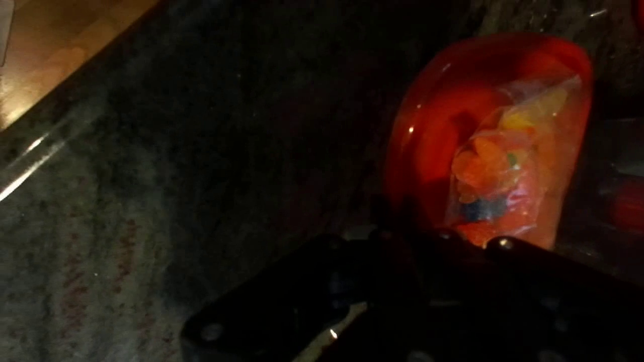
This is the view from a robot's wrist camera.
> Give the 3D distance separating pixel column 181, row 74 and pixel column 10, row 156.
Around 7.7 cm.
> how far is pixel column 84, row 117 from pixel column 51, row 216 in real life
Around 4.6 cm.
> What distance separates pixel column 10, row 156 from the camera?
Around 15.0 cm.
> Looking at this photo, is pixel column 84, row 117 farther from the camera than pixel column 130, row 269? True or false?
False.
> Give me the range from the camera to pixel column 70, row 57.
Around 15.3 cm.
> What distance is pixel column 130, row 39 from the camera at?
Around 16.2 cm.
